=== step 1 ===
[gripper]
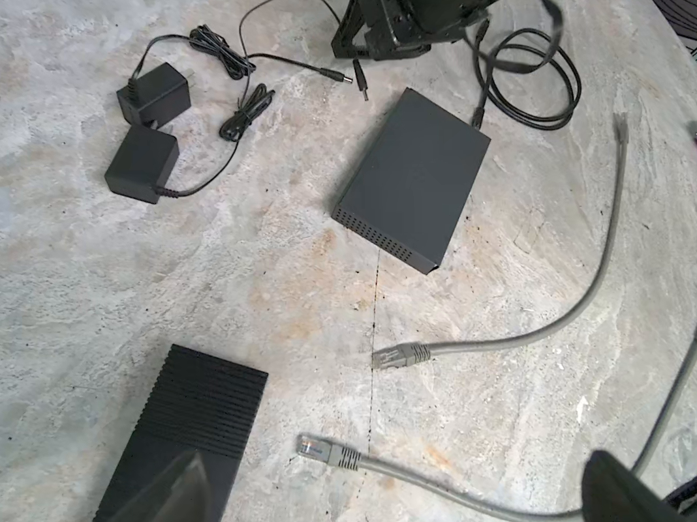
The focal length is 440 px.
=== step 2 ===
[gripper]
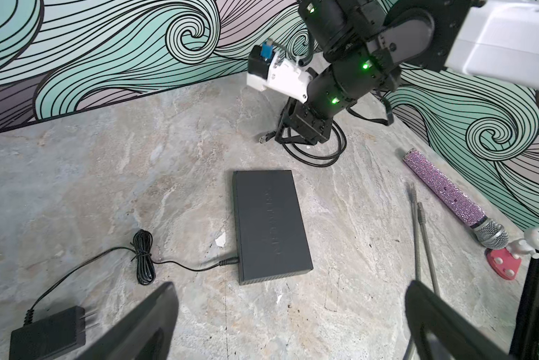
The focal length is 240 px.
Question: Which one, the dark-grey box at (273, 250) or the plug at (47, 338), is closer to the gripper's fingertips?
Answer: dark-grey box

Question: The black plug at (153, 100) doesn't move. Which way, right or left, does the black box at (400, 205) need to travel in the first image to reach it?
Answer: left

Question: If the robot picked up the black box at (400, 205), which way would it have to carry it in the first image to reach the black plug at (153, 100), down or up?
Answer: up

